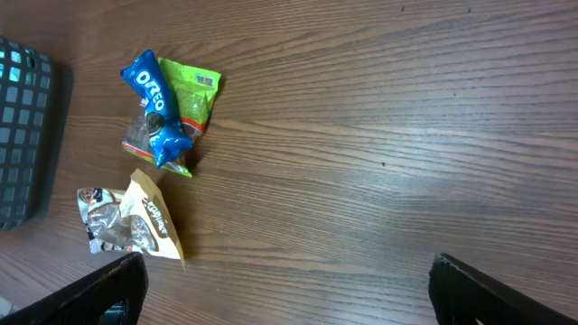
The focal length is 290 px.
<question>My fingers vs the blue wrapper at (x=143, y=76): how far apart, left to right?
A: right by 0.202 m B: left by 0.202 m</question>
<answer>B</answer>
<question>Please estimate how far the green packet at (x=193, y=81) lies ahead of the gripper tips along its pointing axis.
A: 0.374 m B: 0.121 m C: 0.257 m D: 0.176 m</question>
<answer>A</answer>
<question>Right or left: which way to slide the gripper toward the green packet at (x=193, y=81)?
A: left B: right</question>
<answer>A</answer>
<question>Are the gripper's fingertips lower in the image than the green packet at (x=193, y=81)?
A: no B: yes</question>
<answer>B</answer>
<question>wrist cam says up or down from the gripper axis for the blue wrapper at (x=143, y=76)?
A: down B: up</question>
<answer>B</answer>
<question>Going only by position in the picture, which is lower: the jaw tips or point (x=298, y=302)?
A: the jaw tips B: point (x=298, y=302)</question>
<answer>B</answer>
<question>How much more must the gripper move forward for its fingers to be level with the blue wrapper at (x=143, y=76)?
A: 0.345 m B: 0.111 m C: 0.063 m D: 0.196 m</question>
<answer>A</answer>
